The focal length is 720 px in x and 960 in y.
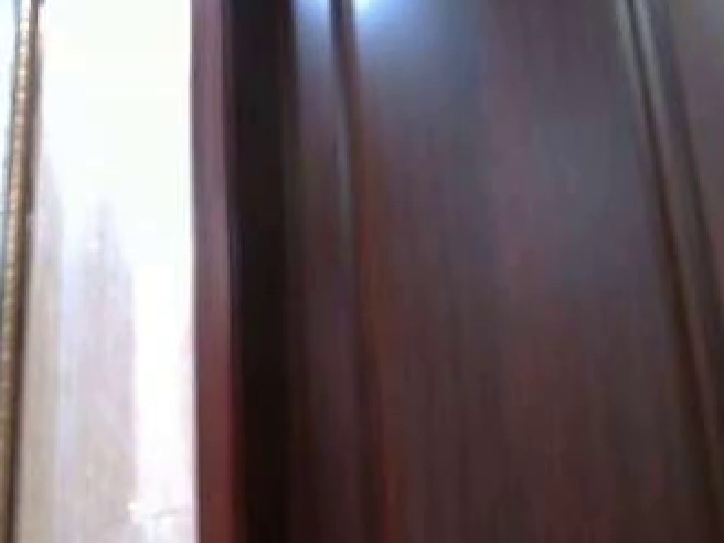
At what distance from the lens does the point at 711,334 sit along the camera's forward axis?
0.727 metres

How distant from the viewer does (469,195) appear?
0.909 m

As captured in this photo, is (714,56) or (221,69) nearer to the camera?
(714,56)

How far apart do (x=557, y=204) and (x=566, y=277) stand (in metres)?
0.067

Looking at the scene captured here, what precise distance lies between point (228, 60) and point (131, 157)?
20.5 cm

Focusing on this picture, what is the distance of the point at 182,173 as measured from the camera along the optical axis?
42.05 inches

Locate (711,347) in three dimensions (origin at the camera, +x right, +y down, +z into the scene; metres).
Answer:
(0.328, 0.057, 0.724)

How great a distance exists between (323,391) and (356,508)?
0.130 meters

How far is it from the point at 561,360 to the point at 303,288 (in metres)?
0.366

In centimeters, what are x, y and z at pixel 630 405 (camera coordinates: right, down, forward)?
(26.5, 10.2, 75.1)

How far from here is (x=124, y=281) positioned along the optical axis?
3.594 feet

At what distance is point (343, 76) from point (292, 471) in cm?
42.8

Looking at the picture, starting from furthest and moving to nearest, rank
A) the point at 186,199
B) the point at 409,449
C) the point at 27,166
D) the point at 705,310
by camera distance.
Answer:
1. the point at 27,166
2. the point at 186,199
3. the point at 409,449
4. the point at 705,310

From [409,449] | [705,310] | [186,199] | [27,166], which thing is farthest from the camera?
[27,166]

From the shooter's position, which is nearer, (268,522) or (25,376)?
(268,522)

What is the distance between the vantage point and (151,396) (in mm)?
1005

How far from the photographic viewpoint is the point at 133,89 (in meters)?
1.179

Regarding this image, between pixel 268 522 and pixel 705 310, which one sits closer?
pixel 705 310

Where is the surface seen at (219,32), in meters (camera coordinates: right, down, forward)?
(-0.215, -0.266, 1.089)

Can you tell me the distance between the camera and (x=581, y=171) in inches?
33.05

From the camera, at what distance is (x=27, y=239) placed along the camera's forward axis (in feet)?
4.124

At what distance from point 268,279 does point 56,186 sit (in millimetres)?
480

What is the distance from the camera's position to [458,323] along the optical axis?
2.878ft
